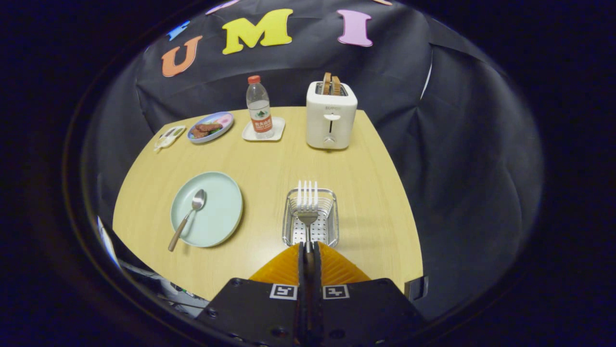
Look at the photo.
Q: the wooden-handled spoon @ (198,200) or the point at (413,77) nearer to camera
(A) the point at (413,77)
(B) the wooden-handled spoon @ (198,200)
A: B
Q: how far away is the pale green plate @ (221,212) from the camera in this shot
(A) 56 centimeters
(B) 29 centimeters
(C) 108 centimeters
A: B
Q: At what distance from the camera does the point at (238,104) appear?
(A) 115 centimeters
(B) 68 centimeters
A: B
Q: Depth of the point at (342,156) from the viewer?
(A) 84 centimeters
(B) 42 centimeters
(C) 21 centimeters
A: B
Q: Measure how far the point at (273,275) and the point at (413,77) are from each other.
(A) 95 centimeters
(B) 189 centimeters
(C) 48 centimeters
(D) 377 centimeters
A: A
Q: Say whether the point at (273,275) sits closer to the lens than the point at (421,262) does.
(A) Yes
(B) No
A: A
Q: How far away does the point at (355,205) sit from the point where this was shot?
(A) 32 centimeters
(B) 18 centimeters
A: A
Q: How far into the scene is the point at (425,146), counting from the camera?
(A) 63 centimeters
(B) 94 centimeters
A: A
